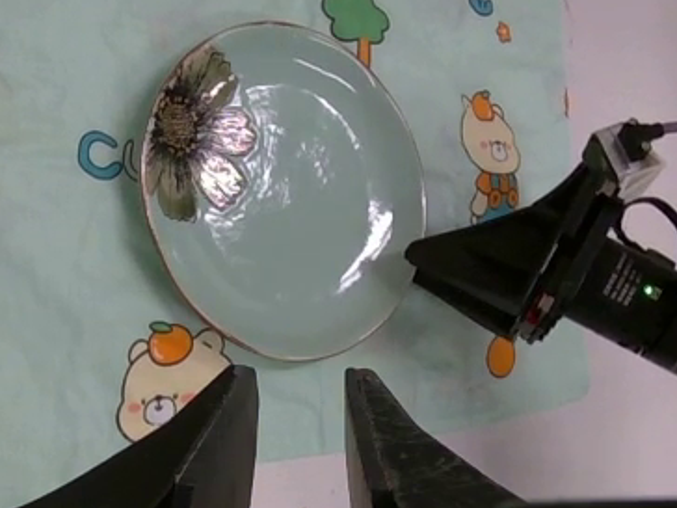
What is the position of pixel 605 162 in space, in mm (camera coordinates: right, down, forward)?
(161, -55, 446)

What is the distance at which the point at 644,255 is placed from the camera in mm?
406

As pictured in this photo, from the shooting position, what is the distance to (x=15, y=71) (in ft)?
1.189

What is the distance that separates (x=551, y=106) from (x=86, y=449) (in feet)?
1.483

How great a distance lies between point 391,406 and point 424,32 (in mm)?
459

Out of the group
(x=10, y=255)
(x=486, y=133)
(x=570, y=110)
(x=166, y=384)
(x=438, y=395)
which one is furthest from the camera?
(x=570, y=110)

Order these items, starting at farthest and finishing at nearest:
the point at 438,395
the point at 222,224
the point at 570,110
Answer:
the point at 570,110, the point at 438,395, the point at 222,224

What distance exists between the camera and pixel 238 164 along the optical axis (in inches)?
16.89

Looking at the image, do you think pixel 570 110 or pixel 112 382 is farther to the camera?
pixel 570 110

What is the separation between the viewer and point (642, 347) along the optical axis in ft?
1.331

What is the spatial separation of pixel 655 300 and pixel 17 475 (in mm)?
342

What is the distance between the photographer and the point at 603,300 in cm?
40.6

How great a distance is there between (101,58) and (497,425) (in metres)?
0.369

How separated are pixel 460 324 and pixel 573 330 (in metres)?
0.134

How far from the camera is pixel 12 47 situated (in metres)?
0.363

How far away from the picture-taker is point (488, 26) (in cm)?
57.5

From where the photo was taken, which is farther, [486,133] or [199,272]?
[486,133]

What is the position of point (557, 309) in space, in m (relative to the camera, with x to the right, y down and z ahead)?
(0.125, 0.032, 0.418)

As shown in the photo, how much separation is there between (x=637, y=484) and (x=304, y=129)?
0.444 m

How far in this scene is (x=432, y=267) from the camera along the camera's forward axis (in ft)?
1.471

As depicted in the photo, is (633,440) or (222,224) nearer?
(222,224)

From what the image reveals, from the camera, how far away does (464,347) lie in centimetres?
52.6

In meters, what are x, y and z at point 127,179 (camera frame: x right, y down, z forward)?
(-0.113, -0.039, 0.390)
